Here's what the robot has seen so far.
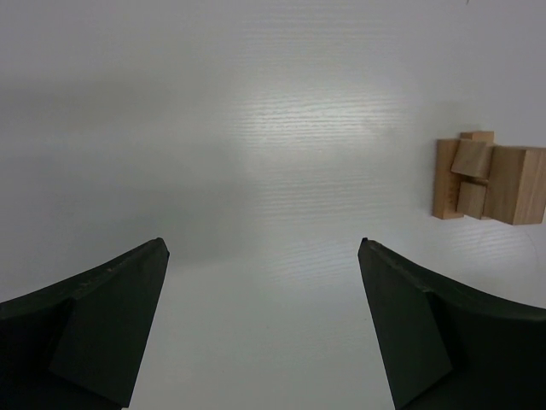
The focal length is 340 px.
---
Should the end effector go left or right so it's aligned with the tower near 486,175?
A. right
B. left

A

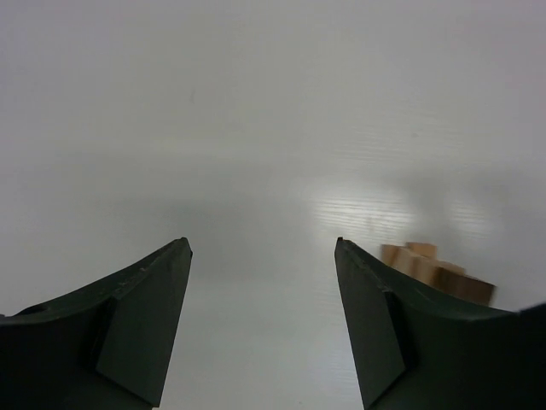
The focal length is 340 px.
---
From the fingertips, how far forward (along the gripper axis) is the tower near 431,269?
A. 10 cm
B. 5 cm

B

